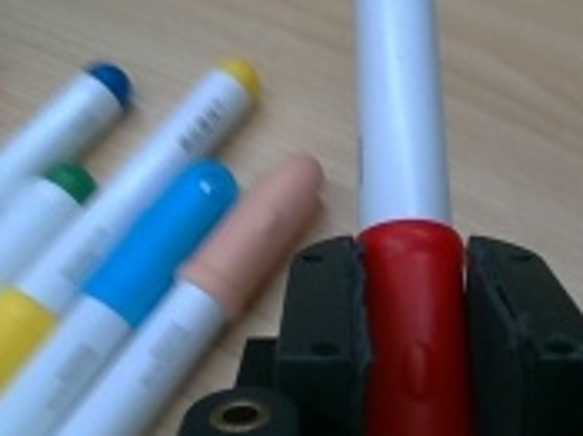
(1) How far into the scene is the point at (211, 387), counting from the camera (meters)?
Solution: Roughly 0.169 m.
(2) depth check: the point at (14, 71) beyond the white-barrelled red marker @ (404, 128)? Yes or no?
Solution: Yes
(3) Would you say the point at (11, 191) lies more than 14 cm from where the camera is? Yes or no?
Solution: Yes
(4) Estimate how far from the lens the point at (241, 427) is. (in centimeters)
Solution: Close to 6.7 cm.
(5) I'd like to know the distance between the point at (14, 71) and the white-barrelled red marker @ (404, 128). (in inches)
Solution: Estimated: 6.2 in.
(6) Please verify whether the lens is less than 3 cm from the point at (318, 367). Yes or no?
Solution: No
